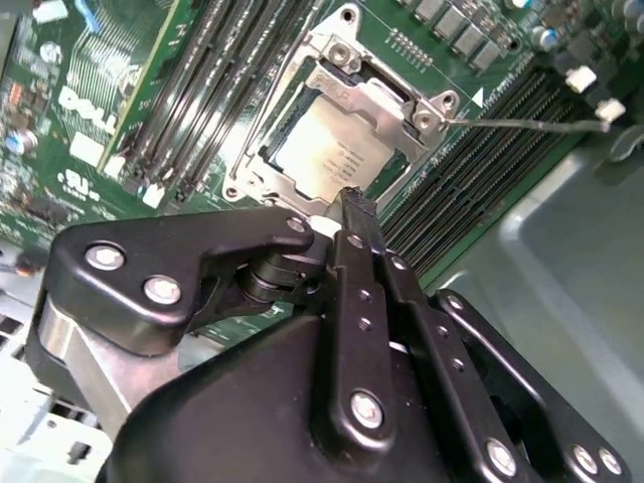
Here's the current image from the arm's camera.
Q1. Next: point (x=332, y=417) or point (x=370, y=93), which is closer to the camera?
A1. Pretty sure it's point (x=332, y=417).

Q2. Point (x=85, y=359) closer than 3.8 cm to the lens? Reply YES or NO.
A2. NO.

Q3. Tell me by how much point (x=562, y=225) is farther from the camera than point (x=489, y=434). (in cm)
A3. About 10.5 cm.

